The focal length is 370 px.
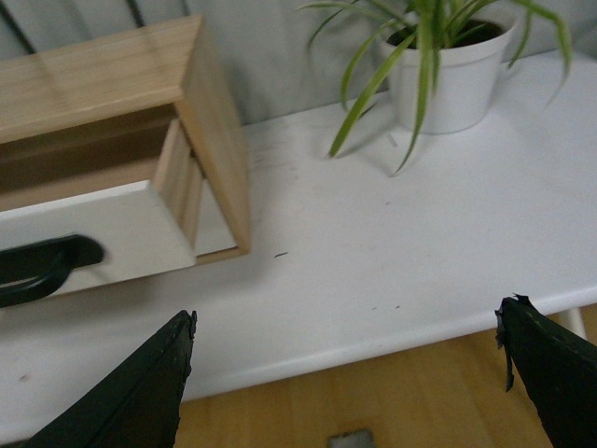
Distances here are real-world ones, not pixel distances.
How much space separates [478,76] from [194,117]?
0.383 metres

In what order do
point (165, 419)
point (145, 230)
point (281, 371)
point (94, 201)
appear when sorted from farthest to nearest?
point (281, 371) → point (145, 230) → point (94, 201) → point (165, 419)

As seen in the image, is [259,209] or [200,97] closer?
[200,97]

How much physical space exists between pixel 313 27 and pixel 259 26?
8.5 cm

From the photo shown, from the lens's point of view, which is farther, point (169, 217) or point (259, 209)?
point (259, 209)

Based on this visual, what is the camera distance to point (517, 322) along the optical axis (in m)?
0.091

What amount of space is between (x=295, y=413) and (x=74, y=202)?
966 millimetres

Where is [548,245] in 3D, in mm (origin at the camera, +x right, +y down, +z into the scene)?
(255, 18, 378)

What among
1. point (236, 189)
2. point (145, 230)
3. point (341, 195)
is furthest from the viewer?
point (341, 195)

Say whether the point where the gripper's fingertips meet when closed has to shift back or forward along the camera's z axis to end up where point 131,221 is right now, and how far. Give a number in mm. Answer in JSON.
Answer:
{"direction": "forward", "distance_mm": 142}

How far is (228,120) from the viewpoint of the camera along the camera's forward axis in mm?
499

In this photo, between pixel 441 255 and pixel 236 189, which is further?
pixel 236 189

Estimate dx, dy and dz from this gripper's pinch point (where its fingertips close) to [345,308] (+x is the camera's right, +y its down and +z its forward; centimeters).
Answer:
(3.8, 5.7, 26.9)

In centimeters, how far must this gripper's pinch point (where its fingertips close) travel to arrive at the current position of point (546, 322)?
5.2

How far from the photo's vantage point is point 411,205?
459 millimetres

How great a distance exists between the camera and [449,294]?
1.178ft

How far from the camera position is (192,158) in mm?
339

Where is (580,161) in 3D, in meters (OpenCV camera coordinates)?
(0.351, -0.084, 0.458)

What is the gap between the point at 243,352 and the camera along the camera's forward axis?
355mm

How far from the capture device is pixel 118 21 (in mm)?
531

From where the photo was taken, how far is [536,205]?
0.420 m

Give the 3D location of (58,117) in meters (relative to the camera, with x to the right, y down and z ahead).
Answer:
(-0.201, -0.093, 0.308)

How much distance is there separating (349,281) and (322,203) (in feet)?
0.446

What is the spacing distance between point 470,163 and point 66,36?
1.979 ft

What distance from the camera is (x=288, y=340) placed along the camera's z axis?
0.356 metres

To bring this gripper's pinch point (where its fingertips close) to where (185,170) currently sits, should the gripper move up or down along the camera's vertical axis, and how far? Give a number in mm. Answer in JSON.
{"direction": "up", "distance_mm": 71}

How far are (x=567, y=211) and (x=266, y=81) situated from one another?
479 mm
